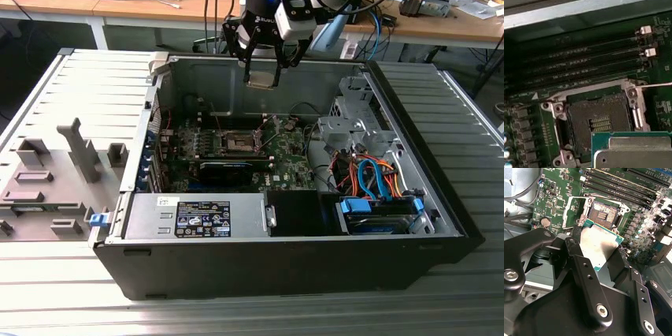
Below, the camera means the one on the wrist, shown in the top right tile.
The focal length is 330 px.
Prompt: What's the z-distance of the spot at pixel 533,86 from the camera?
Response: 0.325 meters from the camera.

Prompt: Is the cpu cover at 671,110 more than 0.1 meters from where the picture was taken?
Response: Yep

Prompt: Roughly how far is the cpu cover at 671,110 from the spot at pixel 526,142 in the actual scene?
Response: It comes to 0.139 meters.

